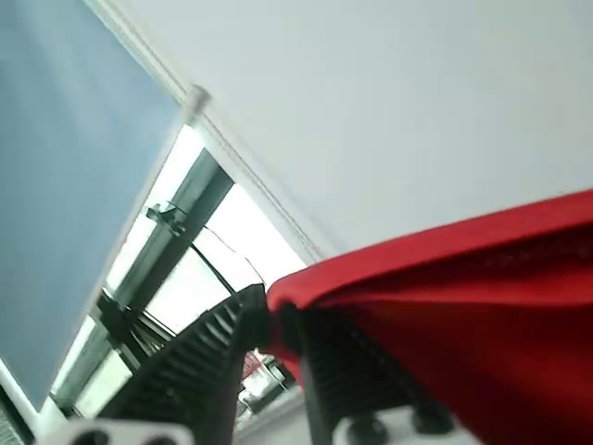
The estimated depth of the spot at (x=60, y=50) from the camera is 29.6 inches.
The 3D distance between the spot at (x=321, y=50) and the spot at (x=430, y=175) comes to 9.0 inches.
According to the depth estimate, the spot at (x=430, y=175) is 22.3 inches from the camera.
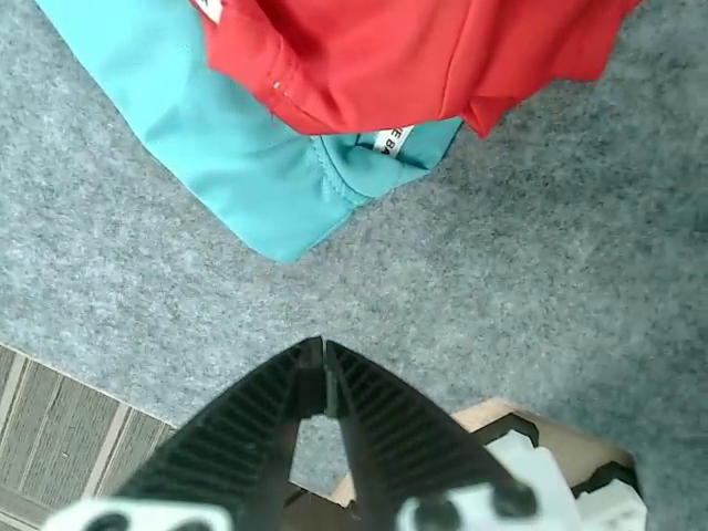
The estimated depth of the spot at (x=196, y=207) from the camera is 8.5 inches.
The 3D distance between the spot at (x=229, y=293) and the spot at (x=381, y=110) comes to 4.8 inches.
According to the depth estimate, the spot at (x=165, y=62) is 6.4 inches from the camera.
